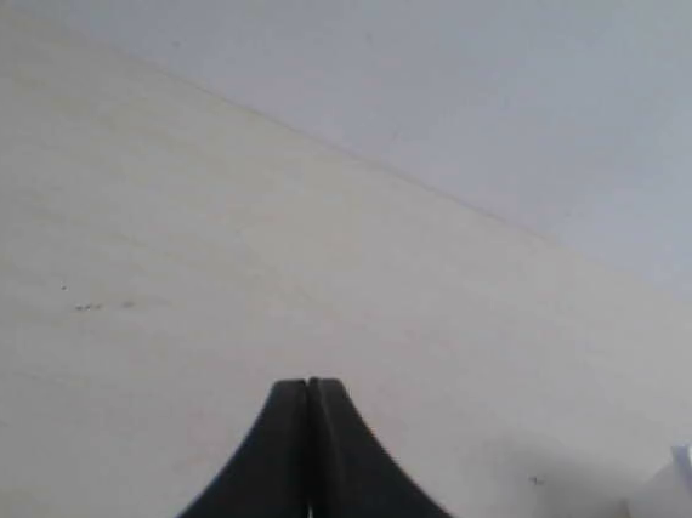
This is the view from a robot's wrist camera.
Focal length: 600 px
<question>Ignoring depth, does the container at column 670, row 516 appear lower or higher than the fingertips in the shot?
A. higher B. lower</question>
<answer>B.</answer>
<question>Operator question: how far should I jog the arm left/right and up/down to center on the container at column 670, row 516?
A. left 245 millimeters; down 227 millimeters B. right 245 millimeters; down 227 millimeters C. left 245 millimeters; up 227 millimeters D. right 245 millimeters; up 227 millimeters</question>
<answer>B.</answer>
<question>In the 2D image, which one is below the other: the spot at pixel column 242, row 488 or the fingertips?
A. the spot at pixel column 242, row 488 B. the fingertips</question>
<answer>A.</answer>
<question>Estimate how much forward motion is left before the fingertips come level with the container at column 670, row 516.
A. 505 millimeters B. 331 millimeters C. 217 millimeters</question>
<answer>C.</answer>
